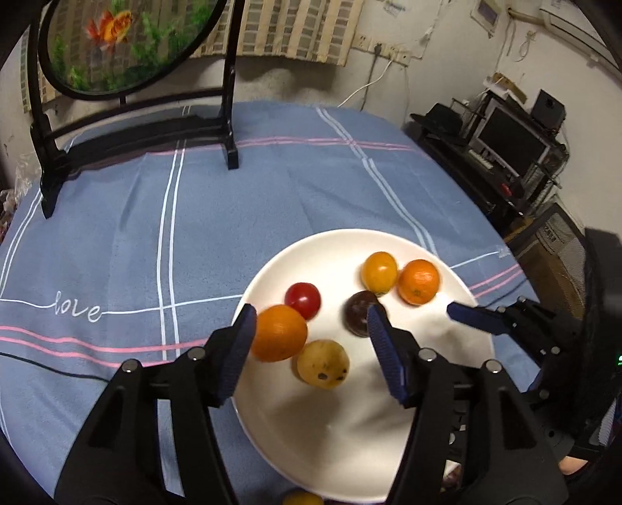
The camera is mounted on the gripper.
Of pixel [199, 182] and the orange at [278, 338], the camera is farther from pixel [199, 182].
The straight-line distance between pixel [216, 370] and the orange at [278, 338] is 8 cm.
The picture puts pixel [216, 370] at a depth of 7 cm.
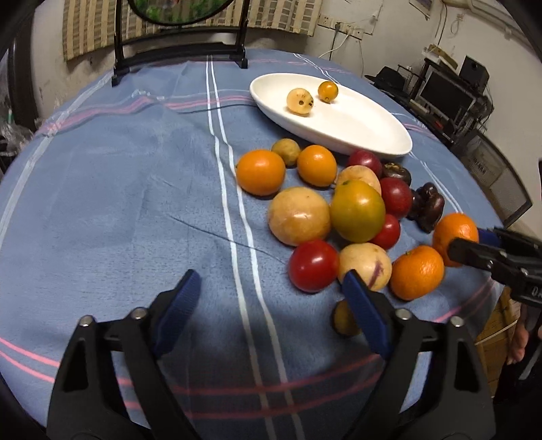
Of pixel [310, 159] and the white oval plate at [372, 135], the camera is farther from the white oval plate at [372, 135].
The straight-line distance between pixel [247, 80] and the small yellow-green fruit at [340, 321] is 43 cm.
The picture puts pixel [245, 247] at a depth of 14 cm.
